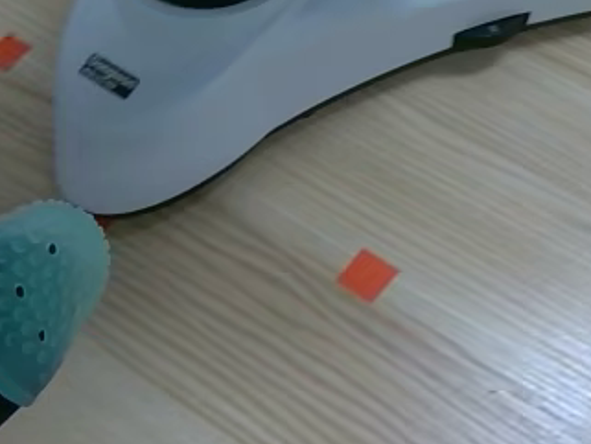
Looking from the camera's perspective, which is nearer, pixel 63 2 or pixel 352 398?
pixel 352 398

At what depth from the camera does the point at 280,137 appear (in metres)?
0.34

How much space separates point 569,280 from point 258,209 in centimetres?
13.8

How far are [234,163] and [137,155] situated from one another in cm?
4.8

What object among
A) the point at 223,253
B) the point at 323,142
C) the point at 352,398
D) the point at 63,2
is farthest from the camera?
the point at 63,2

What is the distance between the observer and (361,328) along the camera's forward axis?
28.9 centimetres

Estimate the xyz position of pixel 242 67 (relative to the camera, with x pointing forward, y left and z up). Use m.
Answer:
(0.285, 0.020, 0.059)

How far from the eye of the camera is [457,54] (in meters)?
0.36

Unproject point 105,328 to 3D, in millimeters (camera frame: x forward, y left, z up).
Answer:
(298, 73, -42)

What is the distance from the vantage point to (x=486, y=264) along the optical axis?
0.30 meters

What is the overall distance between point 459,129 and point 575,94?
6.5 centimetres

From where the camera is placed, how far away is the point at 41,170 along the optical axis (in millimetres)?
338

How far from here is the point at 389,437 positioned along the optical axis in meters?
0.27

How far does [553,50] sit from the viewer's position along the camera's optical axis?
1.185ft

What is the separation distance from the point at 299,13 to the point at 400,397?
0.516 ft

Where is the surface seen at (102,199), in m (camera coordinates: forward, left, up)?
(0.304, 0.076, 0.009)

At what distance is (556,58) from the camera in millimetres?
359

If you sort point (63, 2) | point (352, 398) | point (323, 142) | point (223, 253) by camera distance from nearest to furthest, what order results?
point (352, 398) < point (223, 253) < point (323, 142) < point (63, 2)

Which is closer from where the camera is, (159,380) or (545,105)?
(159,380)

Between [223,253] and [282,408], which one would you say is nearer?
[282,408]

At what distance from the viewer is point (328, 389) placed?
0.28 meters

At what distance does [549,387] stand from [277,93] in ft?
0.54
